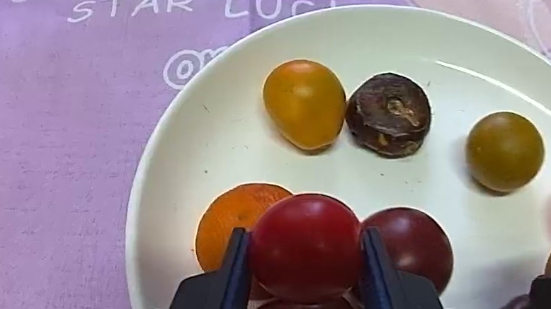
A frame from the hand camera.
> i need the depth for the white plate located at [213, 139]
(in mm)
The white plate located at [213, 139] sits about 197 mm away.
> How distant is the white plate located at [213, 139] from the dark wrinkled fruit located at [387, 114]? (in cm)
~8.2 cm
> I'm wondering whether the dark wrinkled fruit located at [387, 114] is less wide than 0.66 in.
no
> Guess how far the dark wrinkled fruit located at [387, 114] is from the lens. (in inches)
About 8.0 in.
